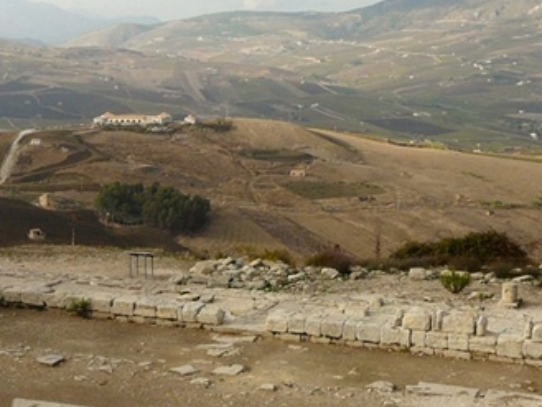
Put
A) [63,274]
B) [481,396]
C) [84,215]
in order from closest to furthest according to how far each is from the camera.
[481,396]
[63,274]
[84,215]

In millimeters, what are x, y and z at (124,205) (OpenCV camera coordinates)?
(-8457, 116, 47198)

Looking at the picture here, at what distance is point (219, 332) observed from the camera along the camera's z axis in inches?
620

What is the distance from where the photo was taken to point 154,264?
2336 cm

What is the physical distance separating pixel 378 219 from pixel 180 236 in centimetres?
1229

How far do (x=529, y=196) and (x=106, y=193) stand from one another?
27.2 meters

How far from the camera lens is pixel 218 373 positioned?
44.2 feet

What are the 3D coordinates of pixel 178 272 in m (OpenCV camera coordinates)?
(-2.44, 1.83, 21.62)

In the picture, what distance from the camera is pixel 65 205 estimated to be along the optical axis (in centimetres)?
4929

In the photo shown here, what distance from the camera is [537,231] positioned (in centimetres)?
4638

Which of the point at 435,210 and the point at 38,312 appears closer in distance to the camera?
the point at 38,312

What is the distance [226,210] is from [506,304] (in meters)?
33.8

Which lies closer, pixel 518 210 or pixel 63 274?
pixel 63 274

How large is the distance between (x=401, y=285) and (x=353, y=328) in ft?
15.0

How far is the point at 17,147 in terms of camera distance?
2595 inches

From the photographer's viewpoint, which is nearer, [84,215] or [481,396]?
[481,396]

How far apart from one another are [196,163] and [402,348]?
153ft

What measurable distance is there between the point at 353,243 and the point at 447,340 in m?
30.0

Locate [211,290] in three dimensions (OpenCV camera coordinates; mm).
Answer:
(-1330, 1945, 18329)

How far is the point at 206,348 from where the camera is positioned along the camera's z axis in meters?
14.8

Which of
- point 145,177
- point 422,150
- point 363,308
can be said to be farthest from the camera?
point 422,150

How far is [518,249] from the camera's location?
2270 centimetres

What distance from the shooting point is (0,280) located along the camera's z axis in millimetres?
18336
